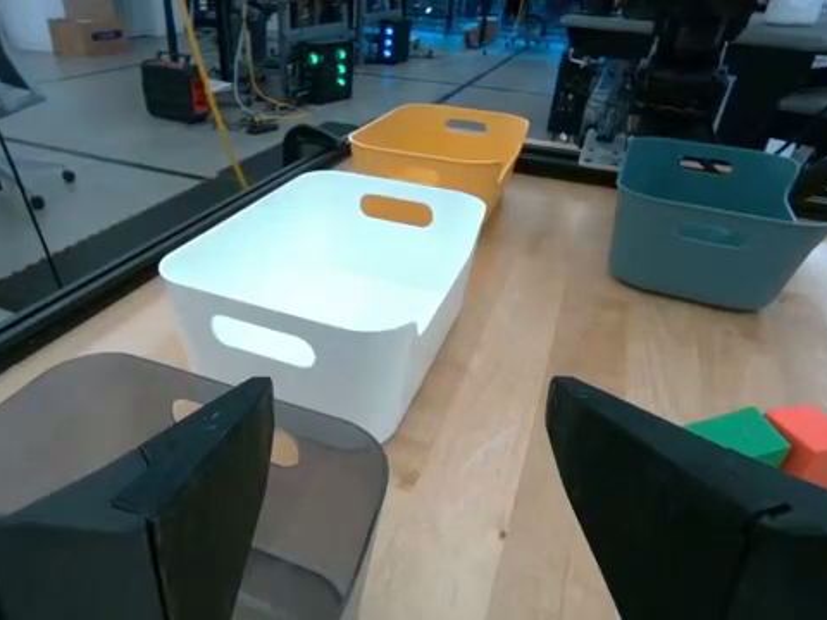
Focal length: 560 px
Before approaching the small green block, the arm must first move 18.3 cm right and 9.5 cm down.
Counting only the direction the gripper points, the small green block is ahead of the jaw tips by 14.7 cm.
